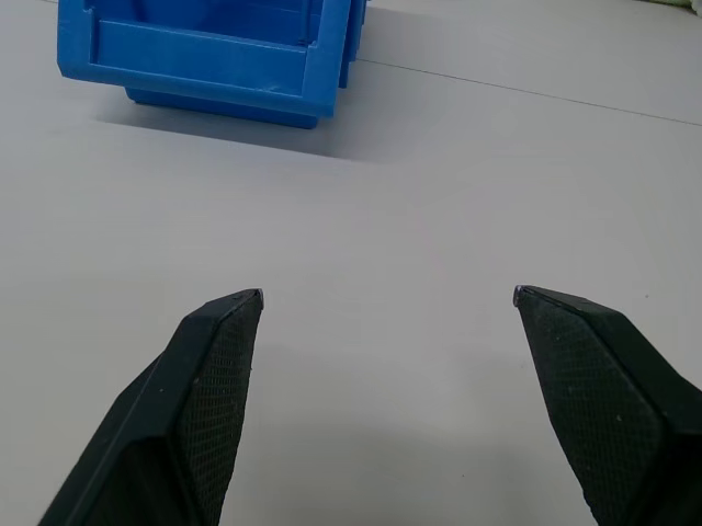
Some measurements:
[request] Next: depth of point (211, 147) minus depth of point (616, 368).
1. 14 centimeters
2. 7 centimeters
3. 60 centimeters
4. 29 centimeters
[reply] 1
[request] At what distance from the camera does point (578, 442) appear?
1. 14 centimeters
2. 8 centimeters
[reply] 2
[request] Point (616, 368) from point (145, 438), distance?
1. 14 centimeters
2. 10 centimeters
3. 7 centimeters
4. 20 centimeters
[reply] 3
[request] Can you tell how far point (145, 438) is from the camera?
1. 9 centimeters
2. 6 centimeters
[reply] 2
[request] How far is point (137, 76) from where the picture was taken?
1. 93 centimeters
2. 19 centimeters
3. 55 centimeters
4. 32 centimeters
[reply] 2
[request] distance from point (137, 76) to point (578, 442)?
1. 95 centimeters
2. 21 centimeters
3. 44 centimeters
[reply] 2
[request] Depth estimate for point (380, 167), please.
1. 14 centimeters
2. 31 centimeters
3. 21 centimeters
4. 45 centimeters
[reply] 3
